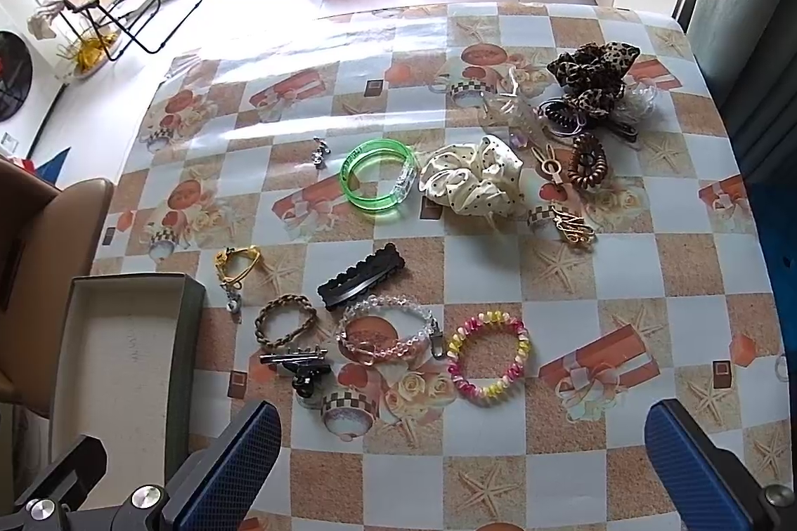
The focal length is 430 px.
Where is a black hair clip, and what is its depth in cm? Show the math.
Pixel: (349, 285)
Edge pixels: (323, 301), (398, 254)
Size in pixels = √((398 − 323)² + (301 − 254)²) = 89 px
Actual size ≈ 8.0 cm
Distance from the camera = focal length × actual size ÷ size in pixels = 430 × 8.0 ÷ 89 = 38.7 cm
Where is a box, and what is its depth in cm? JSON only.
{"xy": [126, 361], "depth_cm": 36.6}
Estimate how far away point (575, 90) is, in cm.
41.8
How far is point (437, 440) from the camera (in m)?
0.336
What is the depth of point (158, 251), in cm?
41.6
